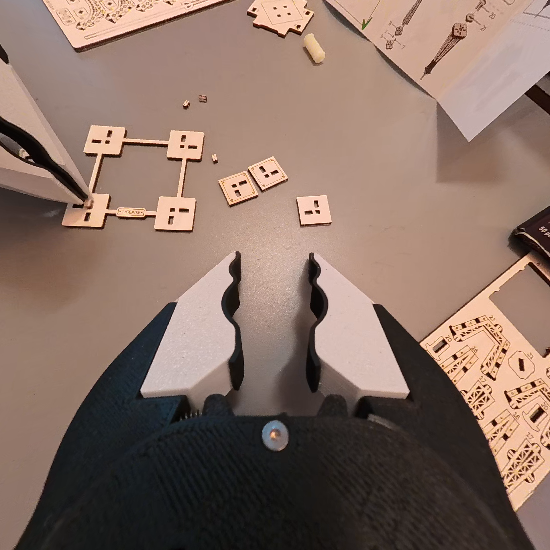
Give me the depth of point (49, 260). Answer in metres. It's roughly 0.148 metres from the lens.
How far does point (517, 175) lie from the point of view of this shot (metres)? Approximately 0.189 metres.
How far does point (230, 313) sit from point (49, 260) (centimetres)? Somewhere around 13.4 centimetres.
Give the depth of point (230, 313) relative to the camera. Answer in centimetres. Maybe 10.5 centimetres.
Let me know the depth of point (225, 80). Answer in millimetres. 199 millimetres.
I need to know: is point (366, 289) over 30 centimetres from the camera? No
